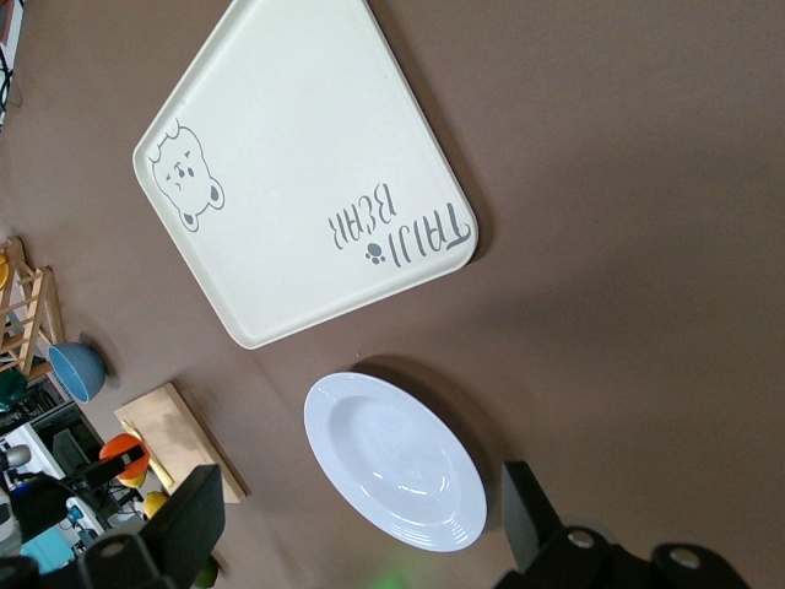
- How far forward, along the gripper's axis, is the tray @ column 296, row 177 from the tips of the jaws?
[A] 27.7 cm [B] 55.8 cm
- A
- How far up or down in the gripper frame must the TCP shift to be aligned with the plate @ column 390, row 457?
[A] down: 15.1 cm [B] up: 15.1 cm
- A
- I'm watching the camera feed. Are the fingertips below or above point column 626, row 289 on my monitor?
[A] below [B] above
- A
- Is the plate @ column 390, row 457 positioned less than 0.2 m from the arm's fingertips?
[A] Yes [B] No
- B
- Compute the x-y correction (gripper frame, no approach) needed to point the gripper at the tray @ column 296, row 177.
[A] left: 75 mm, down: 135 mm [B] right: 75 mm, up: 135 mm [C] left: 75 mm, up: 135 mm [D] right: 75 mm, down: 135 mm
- C
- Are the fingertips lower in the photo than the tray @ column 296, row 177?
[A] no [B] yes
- B
